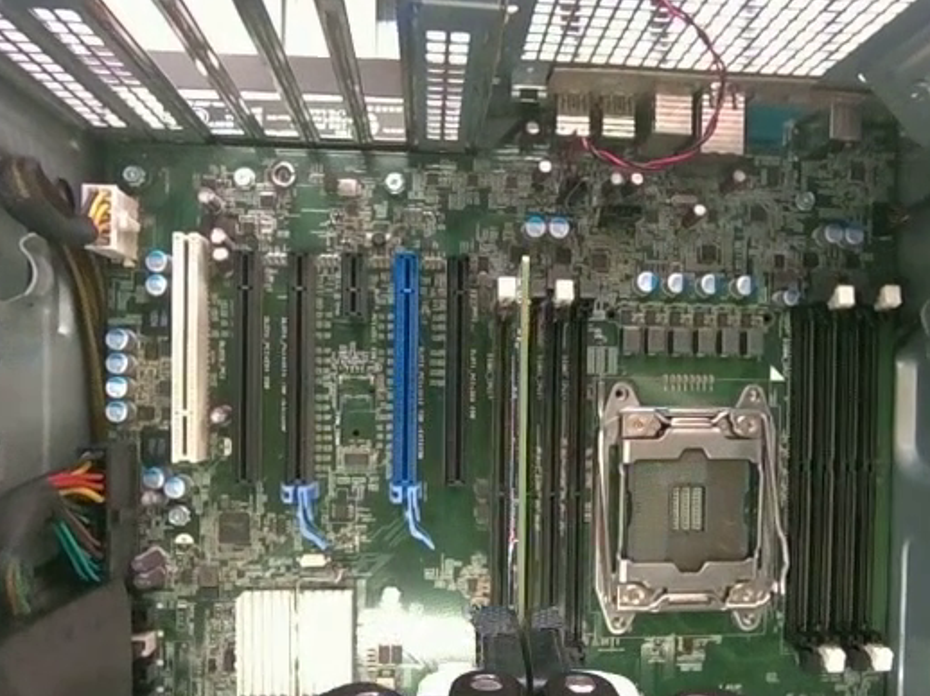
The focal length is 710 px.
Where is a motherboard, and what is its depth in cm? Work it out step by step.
Position in the image: (421, 388)
Opposite edges: (134, 439), (889, 429)
Span in pixels = √((889 − 134)² + (439 − 429)²) = 755 px
Actual span ≈ 30.8 cm
Depth = focal length × actual span ÷ span in pixels = 710 × 30.8 ÷ 755 = 29.0 cm
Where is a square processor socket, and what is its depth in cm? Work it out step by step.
Position in the image: (688, 526)
Opposite edges: (691, 409), (691, 609)
Span in pixels = 609 − 409 = 200 px
Actual span ≈ 8.2 cm
Depth = focal length × actual span ÷ span in pixels = 710 × 8.2 ÷ 200 = 29.1 cm
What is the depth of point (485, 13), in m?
0.177
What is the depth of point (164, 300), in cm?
27.2
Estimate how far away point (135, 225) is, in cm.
26.0
